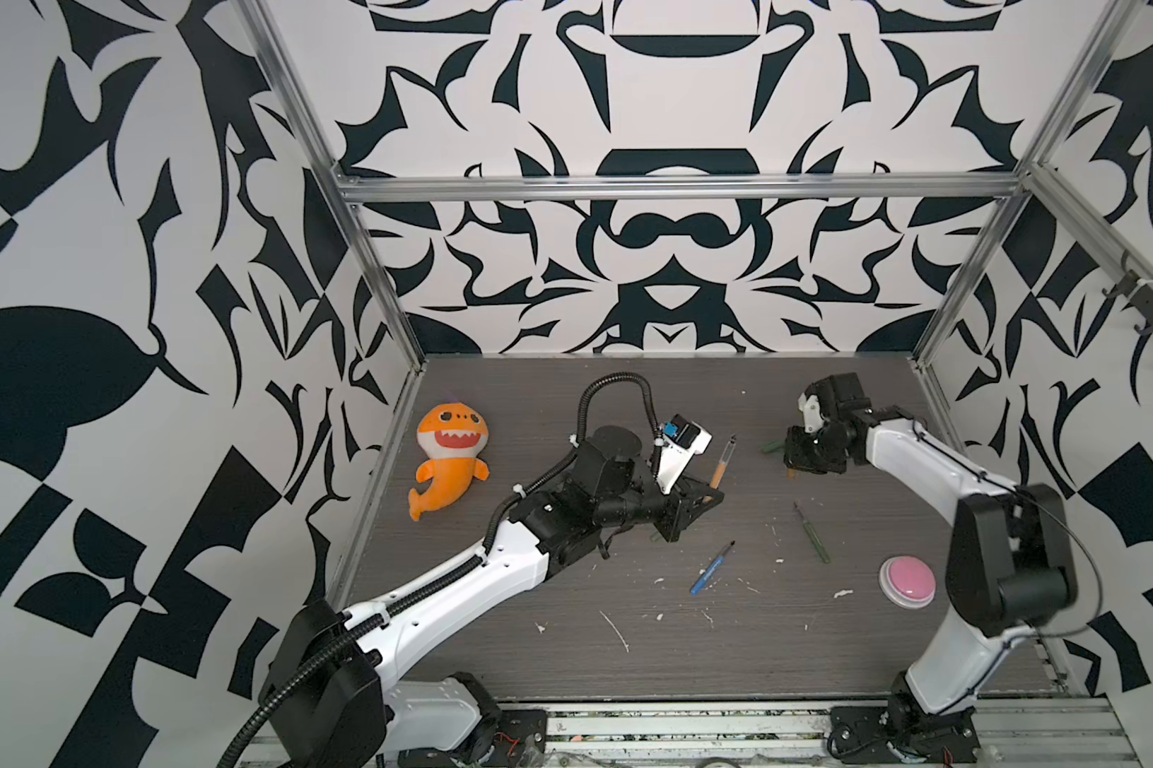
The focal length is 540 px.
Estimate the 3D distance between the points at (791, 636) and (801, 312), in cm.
69.6
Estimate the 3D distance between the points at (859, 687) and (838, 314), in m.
0.76
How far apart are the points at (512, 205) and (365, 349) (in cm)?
42.2
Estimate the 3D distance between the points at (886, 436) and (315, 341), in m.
0.92
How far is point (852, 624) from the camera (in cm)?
86.0
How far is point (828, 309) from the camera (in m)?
1.20
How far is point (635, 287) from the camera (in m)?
1.15
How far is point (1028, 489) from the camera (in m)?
0.51
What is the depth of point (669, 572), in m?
0.91
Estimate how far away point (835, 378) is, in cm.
77.8
